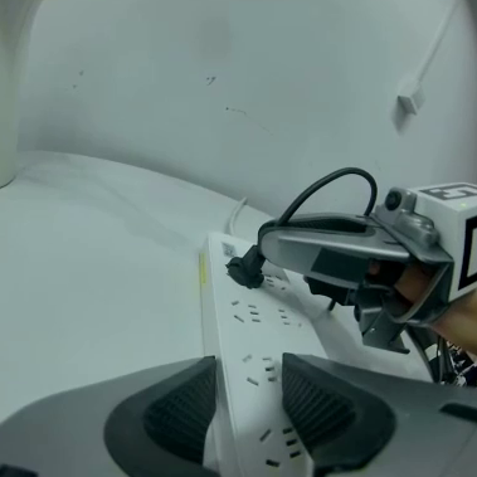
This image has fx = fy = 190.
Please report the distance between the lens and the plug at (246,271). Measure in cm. It's about 14.0 centimetres away.
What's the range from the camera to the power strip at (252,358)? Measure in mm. Estimated at 108 millimetres.
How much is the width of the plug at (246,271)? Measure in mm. It measures about 26 millimetres.
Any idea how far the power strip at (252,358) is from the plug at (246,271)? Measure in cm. I get 6.1 centimetres.
